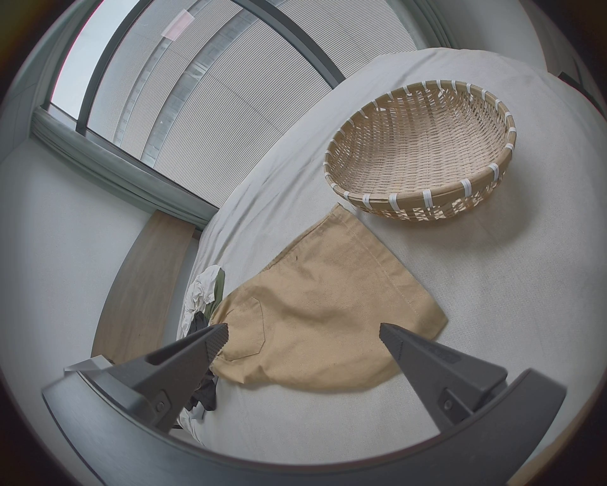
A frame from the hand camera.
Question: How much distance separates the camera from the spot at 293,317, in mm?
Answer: approx. 262 mm

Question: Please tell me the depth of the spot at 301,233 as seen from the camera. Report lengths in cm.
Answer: approx. 34 cm

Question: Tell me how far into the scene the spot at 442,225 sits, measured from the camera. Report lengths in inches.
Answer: approx. 6 in

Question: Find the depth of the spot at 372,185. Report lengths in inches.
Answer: approx. 10 in

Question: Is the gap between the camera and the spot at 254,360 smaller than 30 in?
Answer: yes

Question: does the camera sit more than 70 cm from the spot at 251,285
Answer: no

